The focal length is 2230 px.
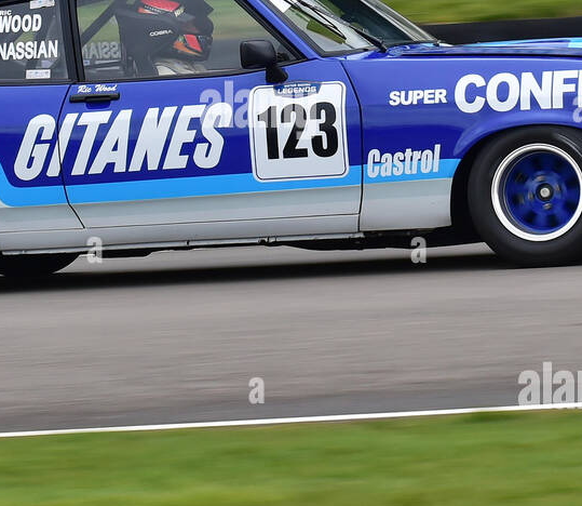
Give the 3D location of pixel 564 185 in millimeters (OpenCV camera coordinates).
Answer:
(1174, -290, 9616)

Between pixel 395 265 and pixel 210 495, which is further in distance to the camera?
pixel 395 265

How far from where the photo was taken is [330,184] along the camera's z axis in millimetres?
9679

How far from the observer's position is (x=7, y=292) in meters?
10.7

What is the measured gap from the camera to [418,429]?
667cm

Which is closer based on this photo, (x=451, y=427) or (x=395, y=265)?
(x=451, y=427)

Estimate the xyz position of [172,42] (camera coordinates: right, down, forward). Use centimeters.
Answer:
(-54, -95, 1005)

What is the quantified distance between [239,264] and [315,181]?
1688 millimetres

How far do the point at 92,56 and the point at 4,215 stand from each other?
823 millimetres

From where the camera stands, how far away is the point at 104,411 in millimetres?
7332

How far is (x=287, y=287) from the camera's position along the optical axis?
33.0 ft

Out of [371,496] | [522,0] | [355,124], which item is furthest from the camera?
[522,0]

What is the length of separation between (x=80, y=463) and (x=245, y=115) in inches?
138

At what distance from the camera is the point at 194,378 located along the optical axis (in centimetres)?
779

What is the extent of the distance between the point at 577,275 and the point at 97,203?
2155 mm

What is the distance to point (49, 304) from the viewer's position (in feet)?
33.1

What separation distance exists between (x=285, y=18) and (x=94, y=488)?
4.13m

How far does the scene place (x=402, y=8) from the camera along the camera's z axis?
541 inches

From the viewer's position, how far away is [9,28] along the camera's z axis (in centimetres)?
1027

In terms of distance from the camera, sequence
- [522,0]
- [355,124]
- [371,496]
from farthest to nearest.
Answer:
[522,0]
[355,124]
[371,496]

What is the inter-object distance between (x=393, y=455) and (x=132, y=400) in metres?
1.41

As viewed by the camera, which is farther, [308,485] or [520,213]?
[520,213]

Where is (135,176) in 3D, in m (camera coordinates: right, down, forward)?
(-0.69, -0.34, 9.89)
